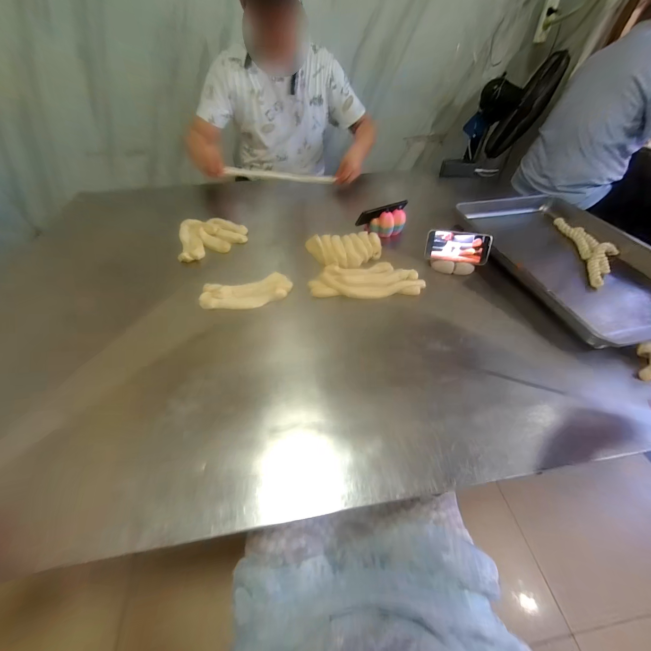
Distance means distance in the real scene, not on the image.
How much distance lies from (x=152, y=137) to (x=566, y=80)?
6.396ft

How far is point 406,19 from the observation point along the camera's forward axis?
4.142ft

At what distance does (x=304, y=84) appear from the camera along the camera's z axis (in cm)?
107.2

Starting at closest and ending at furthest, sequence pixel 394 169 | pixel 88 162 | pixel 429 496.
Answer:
pixel 429 496
pixel 88 162
pixel 394 169

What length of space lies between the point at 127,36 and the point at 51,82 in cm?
35.2

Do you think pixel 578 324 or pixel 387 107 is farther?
pixel 387 107

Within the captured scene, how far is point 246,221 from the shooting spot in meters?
1.367

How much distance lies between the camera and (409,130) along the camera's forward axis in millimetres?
1585

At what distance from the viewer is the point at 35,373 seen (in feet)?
2.600

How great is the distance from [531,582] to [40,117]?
2.404 m

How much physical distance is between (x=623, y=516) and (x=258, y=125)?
6.098ft

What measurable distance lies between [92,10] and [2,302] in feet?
3.793

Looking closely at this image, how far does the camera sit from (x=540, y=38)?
1361 mm

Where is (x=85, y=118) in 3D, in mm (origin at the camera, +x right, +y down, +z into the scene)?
(-1023, -882, 1207)

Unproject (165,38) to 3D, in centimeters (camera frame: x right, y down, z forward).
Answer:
(-65.0, -116.8, 115.0)

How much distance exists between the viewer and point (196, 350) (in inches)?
21.30

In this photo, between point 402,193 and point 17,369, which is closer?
point 17,369

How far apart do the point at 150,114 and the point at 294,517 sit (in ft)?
5.462

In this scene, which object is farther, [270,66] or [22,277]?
[270,66]

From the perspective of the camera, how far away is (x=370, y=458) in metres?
0.439

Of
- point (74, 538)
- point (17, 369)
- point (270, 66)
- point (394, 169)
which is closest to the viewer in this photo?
point (74, 538)

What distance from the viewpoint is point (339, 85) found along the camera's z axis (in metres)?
1.106

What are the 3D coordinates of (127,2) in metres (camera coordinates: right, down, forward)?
(-0.744, -1.217, 1.065)
